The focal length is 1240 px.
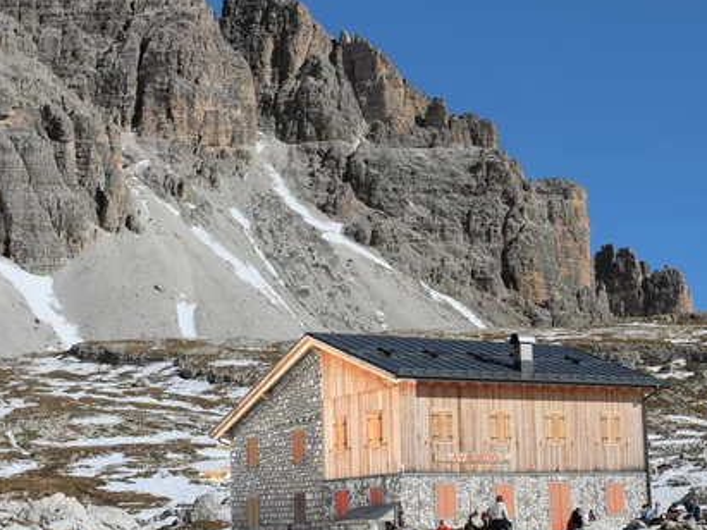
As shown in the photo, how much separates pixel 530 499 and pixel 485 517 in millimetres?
3844

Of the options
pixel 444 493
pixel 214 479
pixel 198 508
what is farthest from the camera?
pixel 214 479

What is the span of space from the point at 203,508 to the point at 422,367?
1725 centimetres

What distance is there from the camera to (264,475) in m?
47.8

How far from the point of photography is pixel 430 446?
41.5m

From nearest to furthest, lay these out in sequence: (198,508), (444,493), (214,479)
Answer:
(444,493), (198,508), (214,479)

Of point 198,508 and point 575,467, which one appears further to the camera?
point 198,508

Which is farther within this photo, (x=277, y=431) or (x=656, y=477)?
(x=656, y=477)

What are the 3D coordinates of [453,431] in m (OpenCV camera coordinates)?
(3.41, 5.67, 42.04)

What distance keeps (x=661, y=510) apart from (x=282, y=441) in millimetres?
14611

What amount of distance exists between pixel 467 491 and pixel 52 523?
20.4 meters

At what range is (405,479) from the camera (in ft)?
134

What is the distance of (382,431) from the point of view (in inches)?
1645

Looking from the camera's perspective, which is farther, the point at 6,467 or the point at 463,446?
the point at 6,467

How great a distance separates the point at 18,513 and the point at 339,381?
760 inches

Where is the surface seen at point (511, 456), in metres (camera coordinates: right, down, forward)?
(5.52, 6.70, 42.95)

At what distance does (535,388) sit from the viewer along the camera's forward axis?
1731 inches

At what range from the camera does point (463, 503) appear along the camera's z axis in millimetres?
41562

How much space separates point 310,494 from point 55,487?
2504 cm

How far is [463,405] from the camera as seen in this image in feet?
140

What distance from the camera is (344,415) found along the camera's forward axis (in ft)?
144

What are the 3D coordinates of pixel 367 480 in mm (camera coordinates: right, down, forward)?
(471, 7385, 42098)

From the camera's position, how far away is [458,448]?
138ft
